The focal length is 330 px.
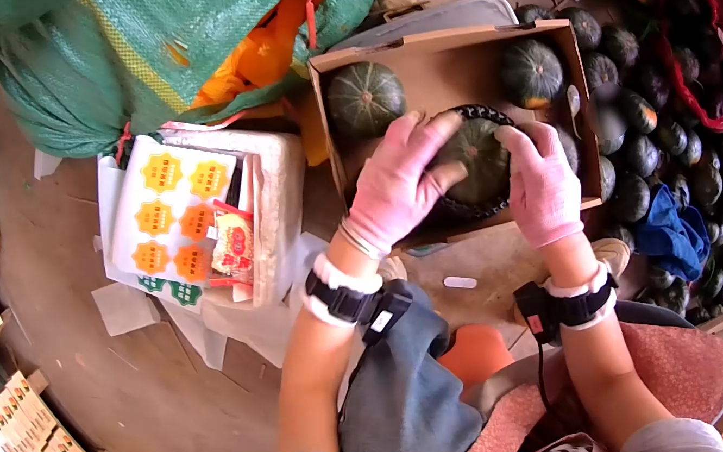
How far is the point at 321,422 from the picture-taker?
26.8 cm

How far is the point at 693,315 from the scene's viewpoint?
54.8cm

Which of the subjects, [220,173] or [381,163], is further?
[220,173]

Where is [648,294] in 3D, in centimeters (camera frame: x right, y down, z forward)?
(68.1, 18.2, 56.9)

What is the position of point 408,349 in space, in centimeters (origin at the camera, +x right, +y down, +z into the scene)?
(4.4, 12.2, 31.0)

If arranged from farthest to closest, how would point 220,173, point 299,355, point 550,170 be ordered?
point 220,173 > point 299,355 > point 550,170

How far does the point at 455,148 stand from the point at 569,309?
205mm

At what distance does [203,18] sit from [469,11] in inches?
13.93

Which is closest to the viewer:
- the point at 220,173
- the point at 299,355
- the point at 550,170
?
the point at 550,170

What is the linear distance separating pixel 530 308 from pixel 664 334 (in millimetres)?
191

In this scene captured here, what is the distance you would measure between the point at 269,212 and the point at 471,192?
251 millimetres

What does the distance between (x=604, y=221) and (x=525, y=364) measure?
346 millimetres

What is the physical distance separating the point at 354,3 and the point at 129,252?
17.89 inches

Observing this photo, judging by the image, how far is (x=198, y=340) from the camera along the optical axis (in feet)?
2.17

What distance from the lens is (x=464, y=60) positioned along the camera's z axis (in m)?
0.40

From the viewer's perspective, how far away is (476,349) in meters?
0.58

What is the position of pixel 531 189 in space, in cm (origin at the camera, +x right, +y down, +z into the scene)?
(15.9, -3.3, 28.3)

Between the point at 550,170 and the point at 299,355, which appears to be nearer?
the point at 550,170

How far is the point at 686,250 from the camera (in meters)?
0.42

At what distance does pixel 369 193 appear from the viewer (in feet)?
1.07

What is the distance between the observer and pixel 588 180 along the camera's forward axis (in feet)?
1.20

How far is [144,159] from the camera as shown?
1.086ft
